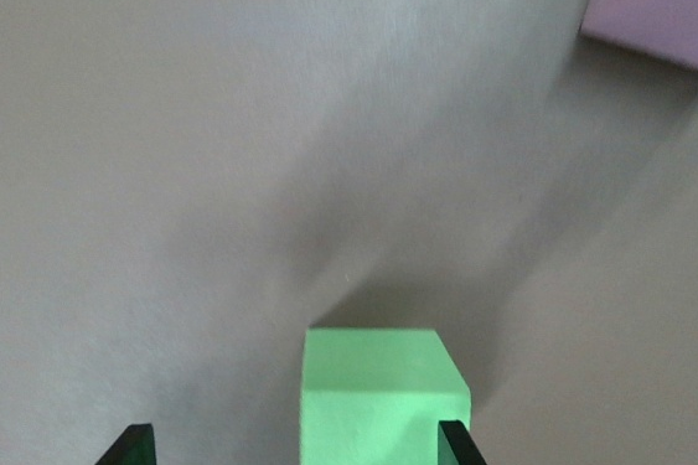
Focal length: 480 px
wrist camera: gripper needs up or down to point at the green block located at 378,387?
A. up
B. down
A
wrist camera: gripper needs up or down to point at the purple block located at 656,4?
A. up
B. down
A
need to line the fingers up with the purple block located at 656,4, which way, left or right?
A. left
B. right
B
Along the approach vector, what's the offset from the TCP to the purple block located at 656,4?
0.8 cm
How far across, left or right, is the green block located at 378,387 from the jaws?
A. right by 2.7 cm
B. left by 2.7 cm
A
